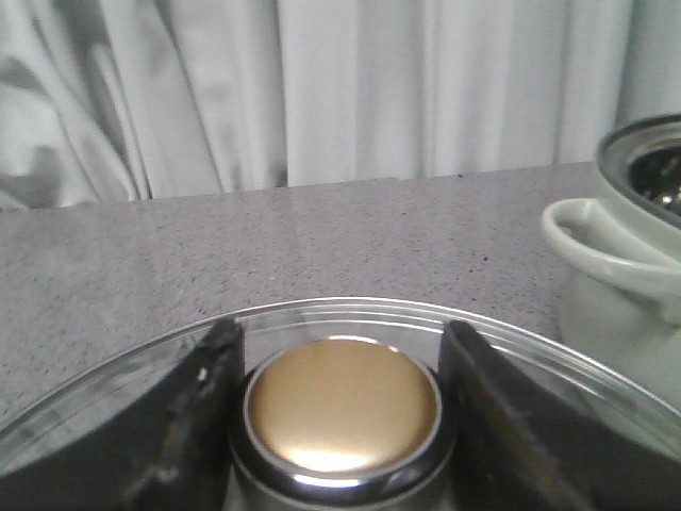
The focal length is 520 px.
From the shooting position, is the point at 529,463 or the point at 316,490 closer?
the point at 529,463

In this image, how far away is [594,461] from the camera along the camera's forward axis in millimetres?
60

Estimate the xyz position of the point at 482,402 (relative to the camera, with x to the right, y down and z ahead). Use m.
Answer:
(0.023, 0.027, 0.086)

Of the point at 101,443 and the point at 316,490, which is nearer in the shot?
the point at 101,443

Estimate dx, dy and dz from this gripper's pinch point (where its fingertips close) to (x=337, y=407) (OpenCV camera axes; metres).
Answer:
(0.000, 0.003, -0.008)

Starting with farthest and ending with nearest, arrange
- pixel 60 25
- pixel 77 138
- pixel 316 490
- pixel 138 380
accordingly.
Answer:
pixel 77 138
pixel 60 25
pixel 138 380
pixel 316 490

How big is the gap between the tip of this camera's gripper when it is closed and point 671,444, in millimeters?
125

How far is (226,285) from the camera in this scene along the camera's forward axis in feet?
1.42

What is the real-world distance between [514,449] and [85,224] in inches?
21.93

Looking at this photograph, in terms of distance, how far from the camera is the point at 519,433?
0.229 ft

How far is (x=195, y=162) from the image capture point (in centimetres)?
59.2

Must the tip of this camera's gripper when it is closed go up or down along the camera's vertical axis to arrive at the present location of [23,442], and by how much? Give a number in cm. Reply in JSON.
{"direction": "down", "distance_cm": 3.8}

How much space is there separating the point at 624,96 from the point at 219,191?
50.6cm

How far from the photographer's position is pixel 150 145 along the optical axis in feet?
1.87

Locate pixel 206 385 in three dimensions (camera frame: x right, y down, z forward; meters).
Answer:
(-0.021, 0.024, 0.084)

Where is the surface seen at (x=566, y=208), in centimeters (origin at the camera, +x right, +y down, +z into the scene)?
(10.8, -1.3, 25.3)

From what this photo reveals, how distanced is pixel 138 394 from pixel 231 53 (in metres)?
0.44

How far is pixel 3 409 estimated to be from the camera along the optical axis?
1.035 feet

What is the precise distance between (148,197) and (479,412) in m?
0.57

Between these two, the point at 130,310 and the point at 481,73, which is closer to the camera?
the point at 130,310

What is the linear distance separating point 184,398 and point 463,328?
5.6 centimetres

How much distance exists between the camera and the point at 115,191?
599mm

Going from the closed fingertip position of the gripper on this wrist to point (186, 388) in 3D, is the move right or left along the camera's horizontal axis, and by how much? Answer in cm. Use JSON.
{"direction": "left", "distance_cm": 2.4}

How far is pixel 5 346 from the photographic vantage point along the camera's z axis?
0.37 m

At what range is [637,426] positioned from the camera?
180mm

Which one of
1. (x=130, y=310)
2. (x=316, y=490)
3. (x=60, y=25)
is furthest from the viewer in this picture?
(x=60, y=25)

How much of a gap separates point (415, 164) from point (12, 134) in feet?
1.45
